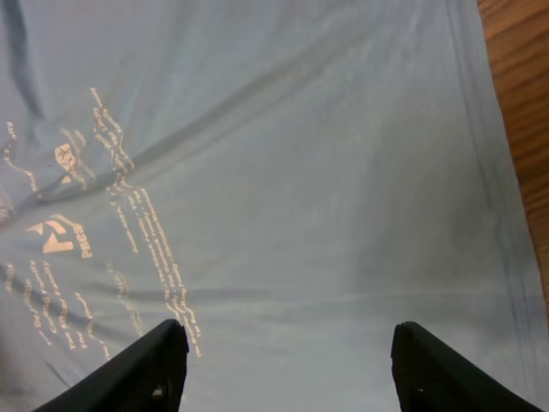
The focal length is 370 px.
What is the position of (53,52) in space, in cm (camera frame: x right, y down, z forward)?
(-17.3, -12.1, 29.5)

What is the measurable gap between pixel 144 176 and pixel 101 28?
0.110m

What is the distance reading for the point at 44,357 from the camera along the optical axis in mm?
438

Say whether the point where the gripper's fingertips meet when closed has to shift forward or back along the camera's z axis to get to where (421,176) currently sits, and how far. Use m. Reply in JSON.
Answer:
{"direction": "forward", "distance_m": 0.113}

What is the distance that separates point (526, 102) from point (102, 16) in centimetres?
27.5

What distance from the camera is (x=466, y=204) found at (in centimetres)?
20.2

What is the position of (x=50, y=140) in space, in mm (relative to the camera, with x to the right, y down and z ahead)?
(-193, -57, 325)

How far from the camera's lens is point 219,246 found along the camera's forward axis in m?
0.283

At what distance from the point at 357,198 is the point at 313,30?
3.98 inches

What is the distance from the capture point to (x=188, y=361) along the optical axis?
336 millimetres

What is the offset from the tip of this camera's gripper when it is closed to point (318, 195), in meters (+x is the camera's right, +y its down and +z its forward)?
(0.025, -0.041, 0.142)

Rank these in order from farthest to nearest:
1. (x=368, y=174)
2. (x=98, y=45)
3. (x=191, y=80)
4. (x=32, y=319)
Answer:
(x=32, y=319) > (x=98, y=45) > (x=191, y=80) > (x=368, y=174)

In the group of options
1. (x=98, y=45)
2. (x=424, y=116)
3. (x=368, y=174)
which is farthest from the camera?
(x=98, y=45)

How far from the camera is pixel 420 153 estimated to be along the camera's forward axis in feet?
0.670

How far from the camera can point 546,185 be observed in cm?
18.3

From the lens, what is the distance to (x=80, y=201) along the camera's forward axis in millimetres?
333

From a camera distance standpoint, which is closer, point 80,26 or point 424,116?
point 424,116

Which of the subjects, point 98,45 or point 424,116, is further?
point 98,45

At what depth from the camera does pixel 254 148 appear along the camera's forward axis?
24.6cm

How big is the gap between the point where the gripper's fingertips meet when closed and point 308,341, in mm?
193

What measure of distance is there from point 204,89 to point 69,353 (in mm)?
339

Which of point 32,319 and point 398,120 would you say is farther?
point 32,319

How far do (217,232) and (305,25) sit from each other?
0.154 metres

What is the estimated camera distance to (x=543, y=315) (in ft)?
0.661

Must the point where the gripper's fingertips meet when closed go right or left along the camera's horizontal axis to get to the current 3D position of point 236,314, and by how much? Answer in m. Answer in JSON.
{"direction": "left", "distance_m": 0.033}

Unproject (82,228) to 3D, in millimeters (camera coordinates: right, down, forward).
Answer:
(-174, 20, 342)

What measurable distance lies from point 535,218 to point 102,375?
0.210 m
